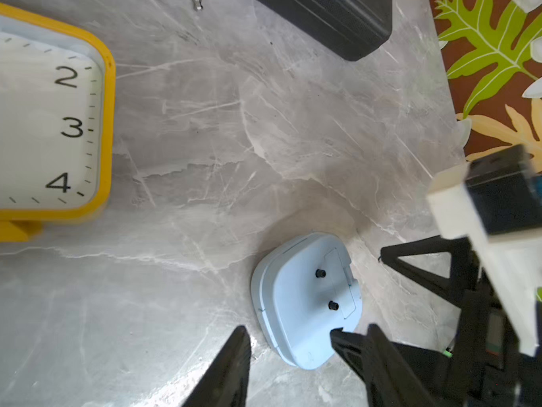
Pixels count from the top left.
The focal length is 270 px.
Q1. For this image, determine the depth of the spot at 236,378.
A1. 8.2 cm

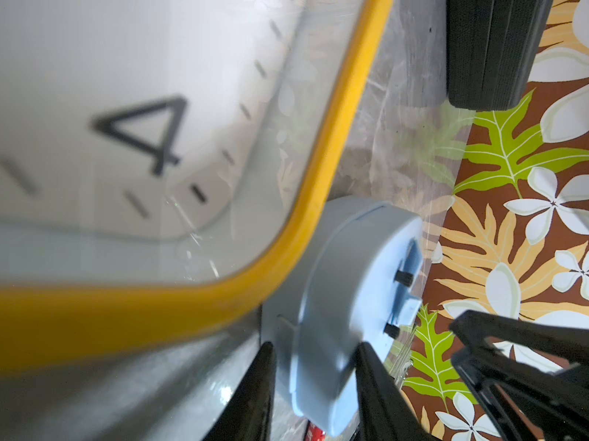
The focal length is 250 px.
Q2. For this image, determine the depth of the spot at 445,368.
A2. 58.6 cm

